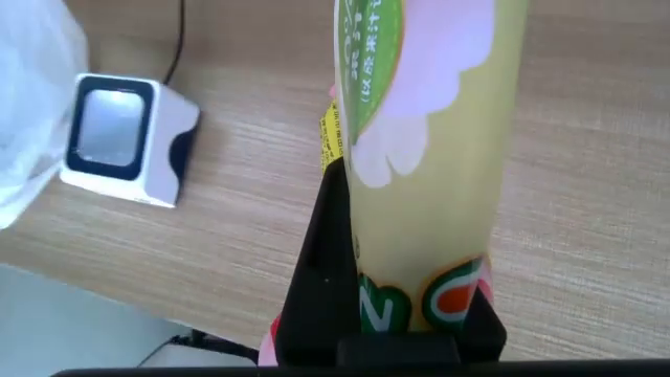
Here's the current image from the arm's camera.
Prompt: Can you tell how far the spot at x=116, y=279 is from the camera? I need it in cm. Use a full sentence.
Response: The spot at x=116, y=279 appears at a camera distance of 34.7cm.

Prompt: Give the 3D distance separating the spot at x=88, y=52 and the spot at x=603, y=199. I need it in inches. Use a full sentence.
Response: The real-world distance between the spot at x=88, y=52 and the spot at x=603, y=199 is approximately 22.0in.

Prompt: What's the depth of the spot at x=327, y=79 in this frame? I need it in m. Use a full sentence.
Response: The spot at x=327, y=79 is at a depth of 0.344m.

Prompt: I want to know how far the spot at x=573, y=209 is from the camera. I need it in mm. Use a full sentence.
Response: In this image, the depth of the spot at x=573, y=209 is roughly 294mm.

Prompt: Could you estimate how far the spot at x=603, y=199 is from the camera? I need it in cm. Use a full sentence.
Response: The depth of the spot at x=603, y=199 is 29.2cm.

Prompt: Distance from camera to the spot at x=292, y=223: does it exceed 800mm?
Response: No

